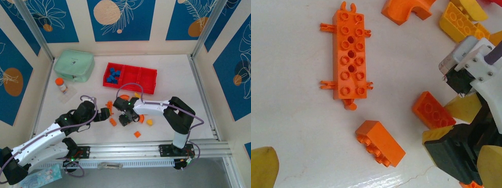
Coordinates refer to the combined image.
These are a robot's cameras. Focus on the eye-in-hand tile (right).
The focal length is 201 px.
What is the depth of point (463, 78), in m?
0.163
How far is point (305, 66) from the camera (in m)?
0.208
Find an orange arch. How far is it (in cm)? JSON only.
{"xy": [409, 3], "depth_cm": 26.9}
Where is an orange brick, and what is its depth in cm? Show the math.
Pixel: (380, 143)
Opposite edges: (362, 124), (398, 163)
Size in pixels = sqrt((398 - 362)^2 + (163 - 124)^2) = 53 px
Real size ≈ 5.5 cm
Distance = focal length * real size / size in pixels = 201 * 5.5 / 53 = 20.9 cm
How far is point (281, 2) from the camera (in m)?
0.207
